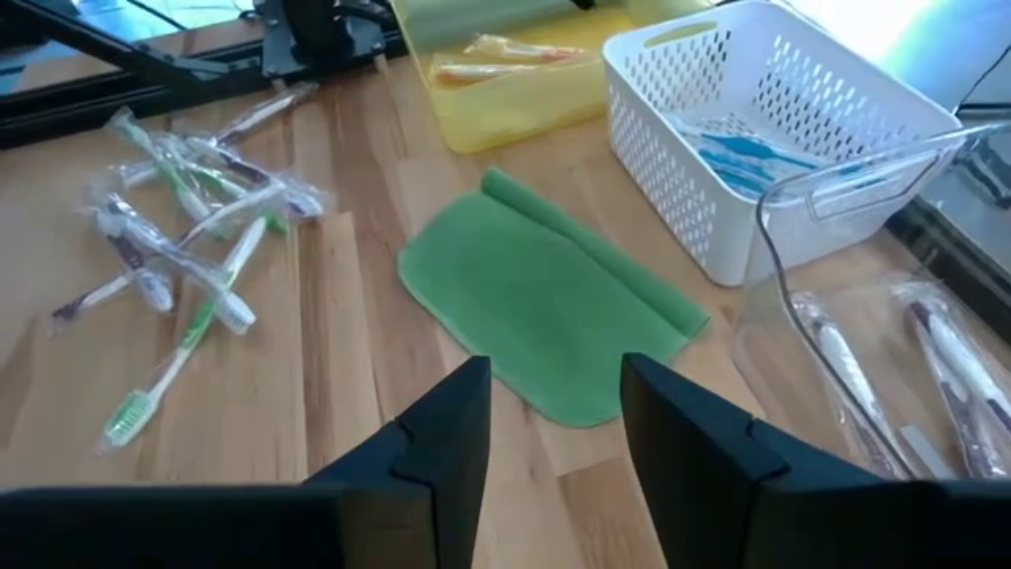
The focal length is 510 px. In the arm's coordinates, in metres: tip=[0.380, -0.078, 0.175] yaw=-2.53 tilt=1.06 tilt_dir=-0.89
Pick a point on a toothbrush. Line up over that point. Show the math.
Toothbrush: at (135, 411)
Where the gripper would land: (582, 560)
Offset right in the picture ≈ -0.265 m
Offset up in the picture ≈ 0.082 m
Picture right, in the arm's axes = (cos(yaw), sin(yaw)) = (cos(-2.53), sin(-2.53)) = (-0.819, -0.574)
Picture up, in the arm's axes = (-sin(yaw), cos(yaw)) = (0.574, -0.819)
Move = offset right · picture right + offset up · picture up = -0.265 · (-0.819, -0.574) + 0.082 · (0.574, -0.819) = (0.264, 0.085) m
Target = tip + move = (0.380, -0.078) + (0.264, 0.085) = (0.644, 0.007) m
Distance to move = √(0.264² + 0.085²) = 0.277 m
Lined up already (within 0.02 m)? 0.277 ≥ 0.02, so no
